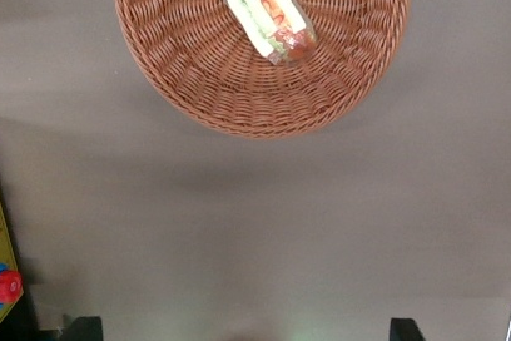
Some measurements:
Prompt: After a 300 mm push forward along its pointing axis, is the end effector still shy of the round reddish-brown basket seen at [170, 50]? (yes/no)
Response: yes

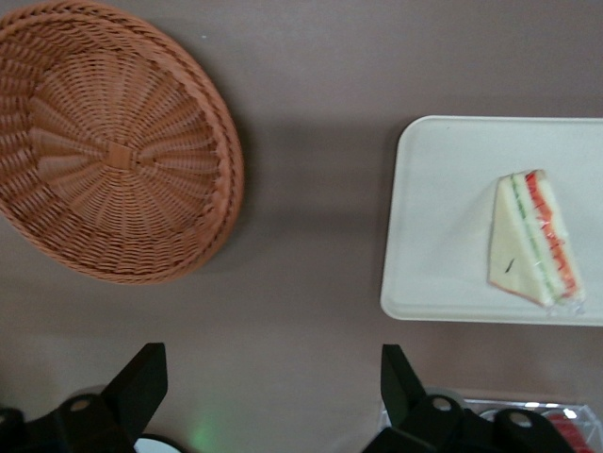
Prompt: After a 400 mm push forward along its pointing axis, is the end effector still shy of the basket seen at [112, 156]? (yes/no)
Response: no

